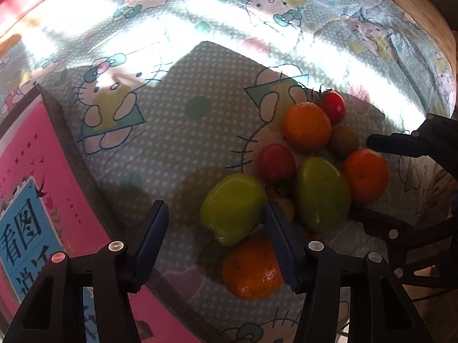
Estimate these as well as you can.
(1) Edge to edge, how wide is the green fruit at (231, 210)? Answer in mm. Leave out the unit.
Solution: 41
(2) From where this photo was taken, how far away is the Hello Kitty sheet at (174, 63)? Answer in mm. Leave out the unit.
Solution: 182
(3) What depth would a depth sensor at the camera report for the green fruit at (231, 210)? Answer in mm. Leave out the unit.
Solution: 114
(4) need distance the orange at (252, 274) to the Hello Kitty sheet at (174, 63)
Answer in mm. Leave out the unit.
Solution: 182
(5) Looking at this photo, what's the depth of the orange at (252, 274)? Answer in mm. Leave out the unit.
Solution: 103
